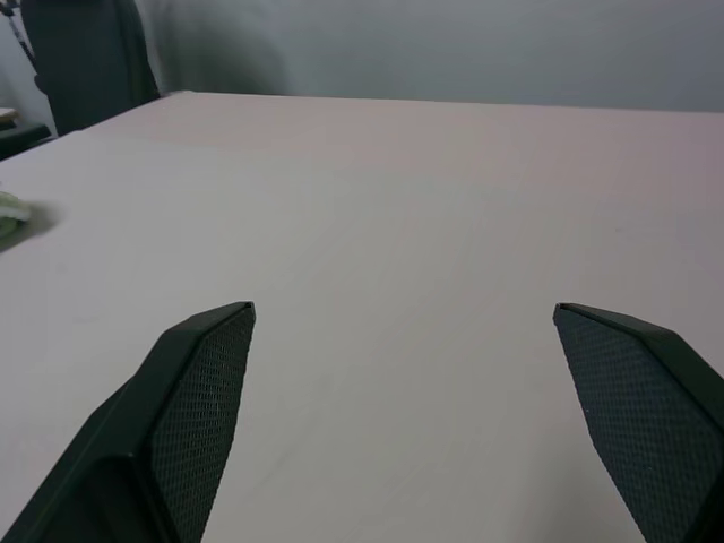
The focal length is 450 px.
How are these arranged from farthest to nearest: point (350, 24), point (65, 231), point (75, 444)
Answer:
1. point (350, 24)
2. point (65, 231)
3. point (75, 444)

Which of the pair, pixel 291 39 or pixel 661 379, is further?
pixel 291 39

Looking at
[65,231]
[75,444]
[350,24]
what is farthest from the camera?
[350,24]

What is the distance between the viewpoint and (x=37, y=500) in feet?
0.180

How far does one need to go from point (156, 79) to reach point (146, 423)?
3.546 feet

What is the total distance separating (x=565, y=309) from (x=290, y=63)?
0.866 metres

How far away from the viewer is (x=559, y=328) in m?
0.102

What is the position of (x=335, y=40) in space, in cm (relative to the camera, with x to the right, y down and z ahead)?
(-3.8, -42.8, 82.2)

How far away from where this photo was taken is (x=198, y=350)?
72mm

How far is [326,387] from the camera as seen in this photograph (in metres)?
0.202

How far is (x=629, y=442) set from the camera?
2.95 inches

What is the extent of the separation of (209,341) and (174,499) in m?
0.024

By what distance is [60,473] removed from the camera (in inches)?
2.23

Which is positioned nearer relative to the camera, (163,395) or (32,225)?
(163,395)

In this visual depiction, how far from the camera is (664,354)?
70mm

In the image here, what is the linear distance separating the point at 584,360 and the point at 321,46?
0.865 meters

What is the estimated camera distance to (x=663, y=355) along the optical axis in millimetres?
70

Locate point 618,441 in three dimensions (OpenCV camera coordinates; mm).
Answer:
(46, 30, 78)

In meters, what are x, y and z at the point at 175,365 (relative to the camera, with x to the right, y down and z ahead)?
(-0.027, 0.014, 0.067)

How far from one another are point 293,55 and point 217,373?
878 millimetres

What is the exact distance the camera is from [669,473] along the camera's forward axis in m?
0.066
